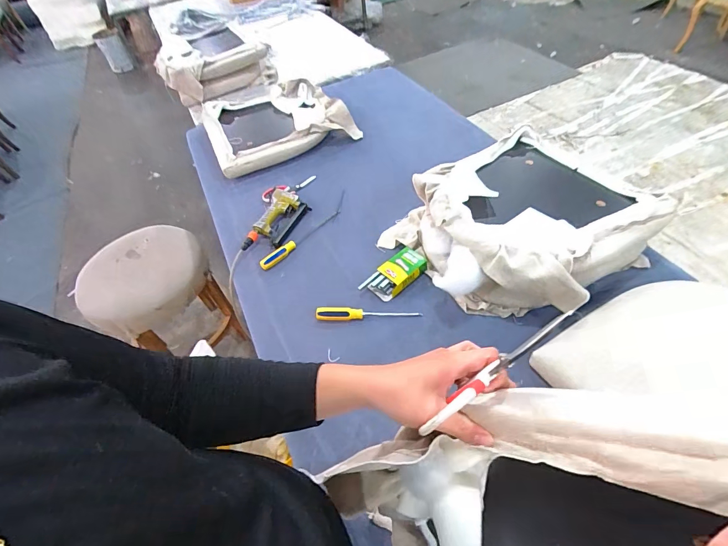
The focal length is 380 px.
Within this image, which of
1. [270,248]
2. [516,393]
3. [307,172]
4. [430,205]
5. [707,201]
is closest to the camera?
[516,393]

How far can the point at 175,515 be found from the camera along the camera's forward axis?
0.808 feet

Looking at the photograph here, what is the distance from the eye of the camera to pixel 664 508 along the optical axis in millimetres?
409

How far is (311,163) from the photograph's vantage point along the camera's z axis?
142.3 centimetres

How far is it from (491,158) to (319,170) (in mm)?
626

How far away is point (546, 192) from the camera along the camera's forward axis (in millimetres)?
979

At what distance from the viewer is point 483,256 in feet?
2.710

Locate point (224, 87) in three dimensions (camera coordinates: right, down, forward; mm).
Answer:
(-699, -930, 1891)

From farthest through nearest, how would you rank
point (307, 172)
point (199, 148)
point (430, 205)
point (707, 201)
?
point (707, 201)
point (199, 148)
point (307, 172)
point (430, 205)

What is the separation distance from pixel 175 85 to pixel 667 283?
2.002 m

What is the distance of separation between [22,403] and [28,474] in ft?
0.151

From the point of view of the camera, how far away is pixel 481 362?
391mm

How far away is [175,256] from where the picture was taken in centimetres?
144.1

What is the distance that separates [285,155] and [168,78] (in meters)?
0.881

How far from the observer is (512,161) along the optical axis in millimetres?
1069

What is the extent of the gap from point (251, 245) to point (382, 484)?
78.6 cm

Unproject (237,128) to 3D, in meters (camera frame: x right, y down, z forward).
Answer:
(-0.521, -0.597, 1.558)

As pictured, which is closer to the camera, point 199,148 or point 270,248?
point 270,248

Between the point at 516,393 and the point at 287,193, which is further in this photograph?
the point at 287,193

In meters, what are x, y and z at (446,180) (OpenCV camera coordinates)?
(0.215, -0.242, 0.983)

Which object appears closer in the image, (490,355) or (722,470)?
(722,470)

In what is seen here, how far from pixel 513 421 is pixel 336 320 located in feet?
1.934

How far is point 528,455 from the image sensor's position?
35.7 centimetres
